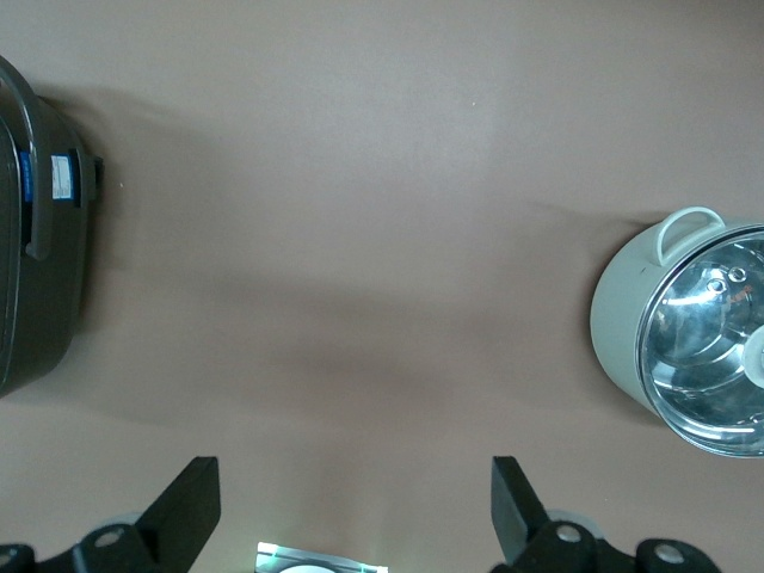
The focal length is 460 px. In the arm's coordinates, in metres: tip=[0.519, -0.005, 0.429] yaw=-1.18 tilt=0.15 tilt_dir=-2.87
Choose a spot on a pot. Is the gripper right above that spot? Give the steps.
Pot: pixel (621, 324)
Spot straight below the gripper: (383, 260)
Gap right in the image ≈ 0.262 m
Gap up in the image ≈ -0.059 m
Image right, in the arm's axes = (cos(yaw), sin(yaw)) = (cos(-1.18), sin(-1.18)) = (0.381, -0.925)
Image up, in the arm's axes = (-sin(yaw), cos(yaw)) = (0.925, 0.381)
Move = gap right × image right + gap up × image up = 0.262 × (0.381, -0.925) + (-0.059) × (0.925, 0.381) = (0.045, -0.265) m
New position = tip + move = (0.519, -0.005) + (0.045, -0.265) = (0.564, -0.270) m
Length of the move = √(0.045² + (-0.265)²) = 0.269 m
Lined up (within 0.02 m)? 0.269 ≥ 0.02, so no
